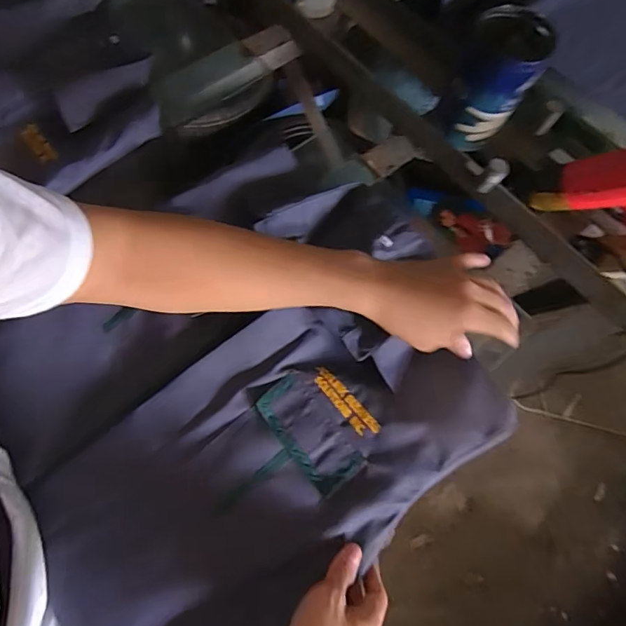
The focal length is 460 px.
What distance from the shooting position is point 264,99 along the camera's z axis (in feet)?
4.455

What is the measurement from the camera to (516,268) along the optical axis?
0.679m

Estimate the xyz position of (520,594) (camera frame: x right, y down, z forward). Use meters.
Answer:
(0.536, 0.731, 1.403)

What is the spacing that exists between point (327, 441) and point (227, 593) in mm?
170

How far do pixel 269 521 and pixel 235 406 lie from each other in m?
0.117

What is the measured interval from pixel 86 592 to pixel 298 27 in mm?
868

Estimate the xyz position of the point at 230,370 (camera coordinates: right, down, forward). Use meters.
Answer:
(-0.096, 0.061, 0.522)

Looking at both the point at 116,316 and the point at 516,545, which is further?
the point at 516,545

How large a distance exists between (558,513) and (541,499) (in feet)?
0.182

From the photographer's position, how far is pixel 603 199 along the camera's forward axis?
645mm

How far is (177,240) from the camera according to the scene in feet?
1.187

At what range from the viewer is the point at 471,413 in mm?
543

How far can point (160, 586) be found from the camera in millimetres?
475

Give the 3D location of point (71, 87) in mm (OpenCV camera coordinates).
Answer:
(-335, -312, 565)

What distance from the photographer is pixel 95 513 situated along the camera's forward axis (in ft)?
1.593

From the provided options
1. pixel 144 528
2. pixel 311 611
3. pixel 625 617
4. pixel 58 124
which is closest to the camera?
pixel 311 611

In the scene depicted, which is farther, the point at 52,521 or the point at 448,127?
the point at 448,127

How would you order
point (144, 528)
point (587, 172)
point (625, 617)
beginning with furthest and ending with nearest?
point (625, 617) → point (587, 172) → point (144, 528)

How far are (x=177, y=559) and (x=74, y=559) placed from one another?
103 millimetres

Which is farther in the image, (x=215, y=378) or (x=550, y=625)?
(x=550, y=625)

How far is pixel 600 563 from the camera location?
1476 millimetres

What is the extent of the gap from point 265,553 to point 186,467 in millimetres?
115

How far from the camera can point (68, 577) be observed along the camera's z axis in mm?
471
